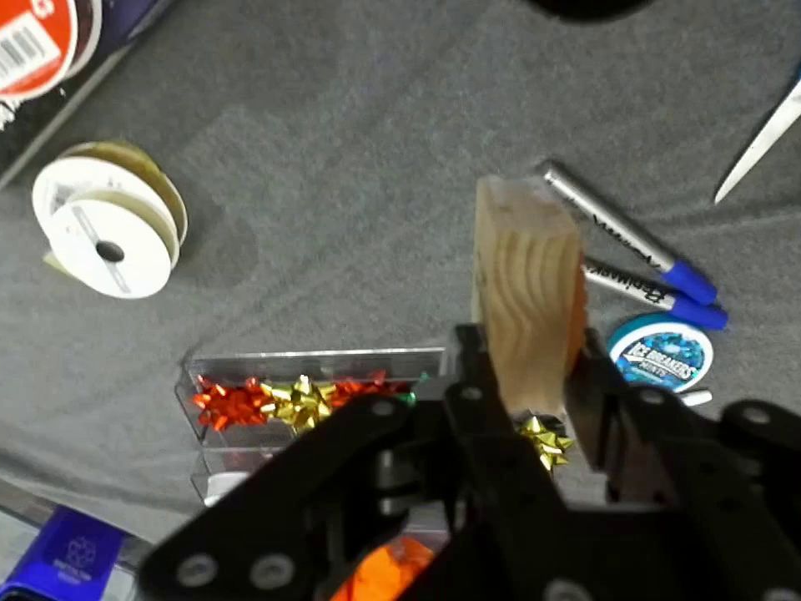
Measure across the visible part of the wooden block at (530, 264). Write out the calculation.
Physical size ~ 6.5 cm
Edge pixels: (525, 411), (533, 184)
Size in the image = sqrt((533 - 525)**2 + (411 - 184)**2) = 227 px
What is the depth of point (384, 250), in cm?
45.9
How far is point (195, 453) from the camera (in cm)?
63.4
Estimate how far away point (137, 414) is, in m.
0.597
